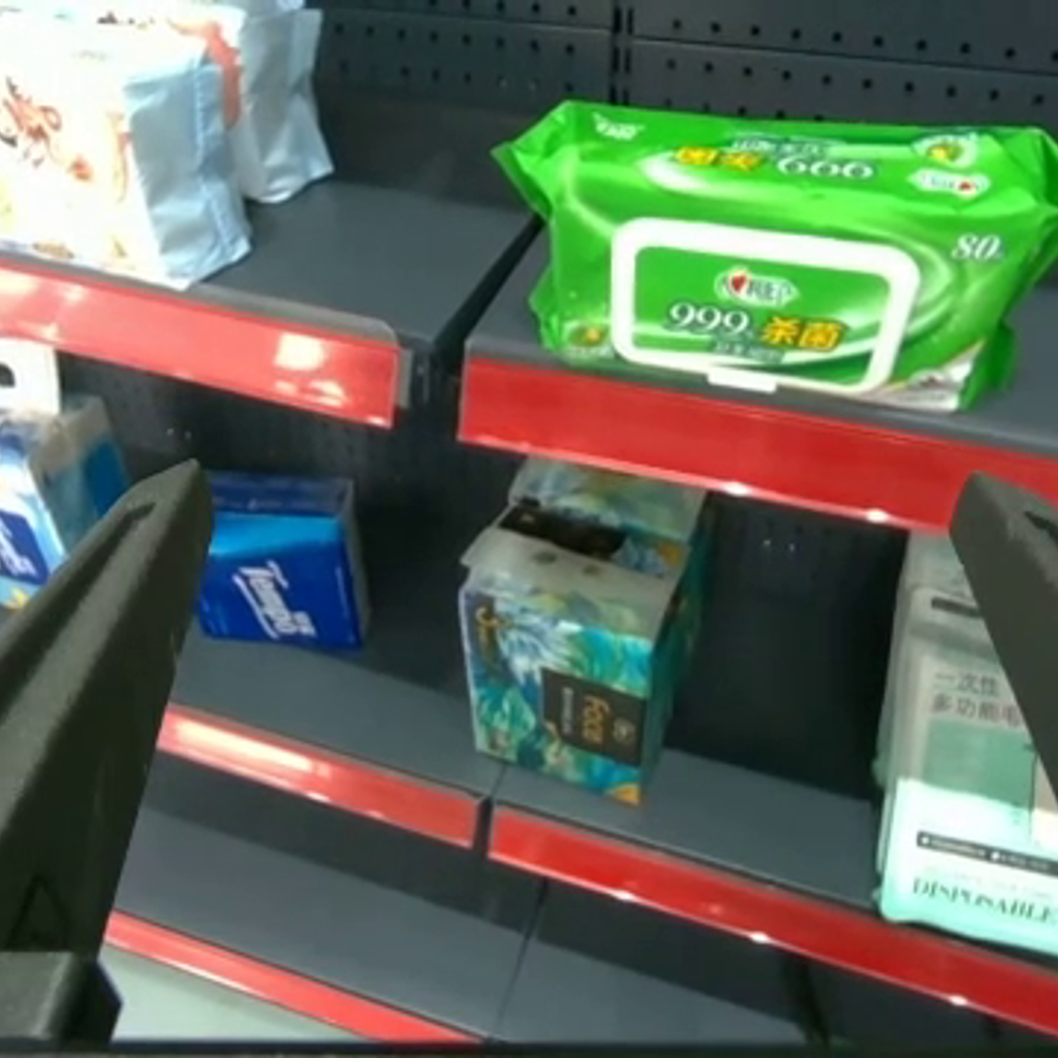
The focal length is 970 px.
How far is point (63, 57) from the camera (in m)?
0.458
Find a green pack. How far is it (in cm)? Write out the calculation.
Location: (800, 254)
Opposite edges: (551, 243), (1041, 273)
Size in the image = √((1041 - 551)² + (273 - 243)²) = 491 px
True size ≈ 19.3 cm
Depth = focal length × true size / size in the image = 970 × 19.3 / 491 = 38.1 cm
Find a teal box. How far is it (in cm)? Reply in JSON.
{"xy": [580, 598], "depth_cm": 65.4}
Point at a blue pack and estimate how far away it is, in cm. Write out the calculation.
Location: (286, 586)
Opposite edges: (280, 639), (290, 477)
Size in the image = √((290 - 280)² + (639 - 477)²) = 162 px
True size ≈ 15.3 cm
Depth = focal length × true size / size in the image = 970 × 15.3 / 162 = 91.6 cm
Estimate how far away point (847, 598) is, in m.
0.887
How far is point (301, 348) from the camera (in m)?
0.505
